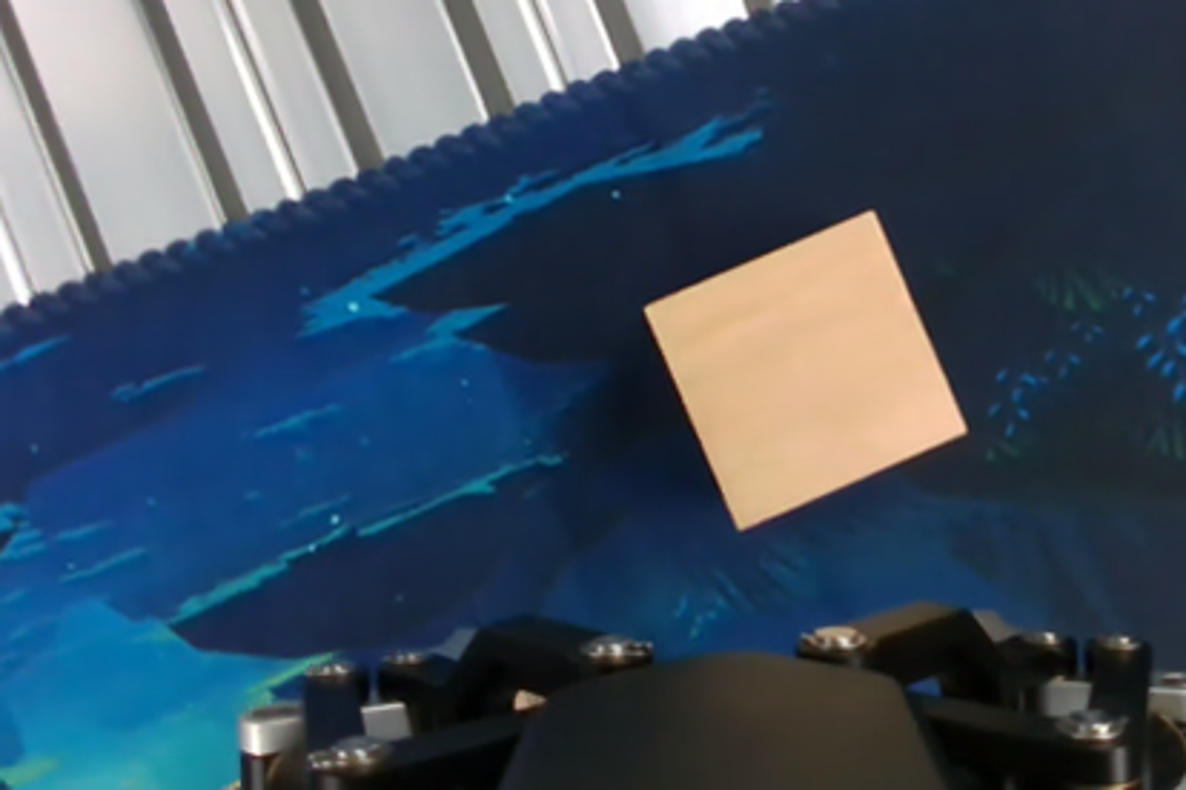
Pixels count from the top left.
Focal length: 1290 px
1. Set the gripper width for the block at (815, 390): how wide is it? Answer in centimeters. Number only.
6.0
2. Looking at this photo, what's the depth of the block at (815, 390)? Answer in centimeters. Number only.
31.1
